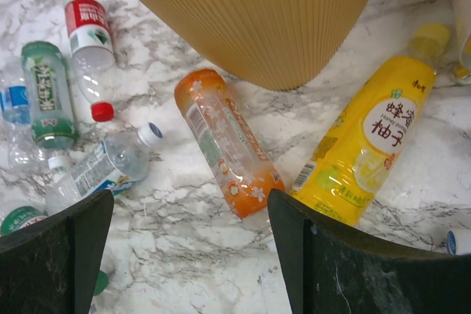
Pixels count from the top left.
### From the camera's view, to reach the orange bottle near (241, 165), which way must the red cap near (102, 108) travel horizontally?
right

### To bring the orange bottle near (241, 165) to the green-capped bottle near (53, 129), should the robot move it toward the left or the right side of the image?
left

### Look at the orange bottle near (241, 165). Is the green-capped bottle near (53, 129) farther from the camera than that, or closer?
farther

